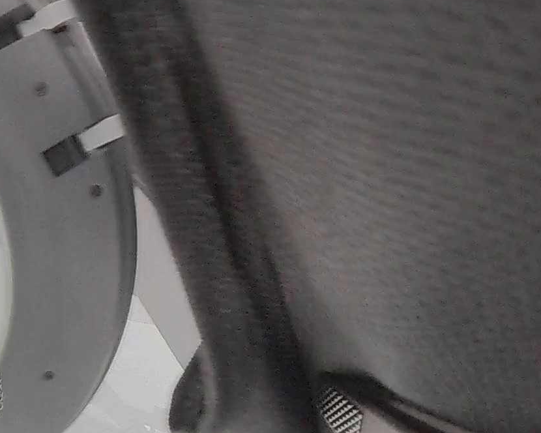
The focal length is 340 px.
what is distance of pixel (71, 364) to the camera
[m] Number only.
0.180
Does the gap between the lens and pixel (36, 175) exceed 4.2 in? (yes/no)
yes
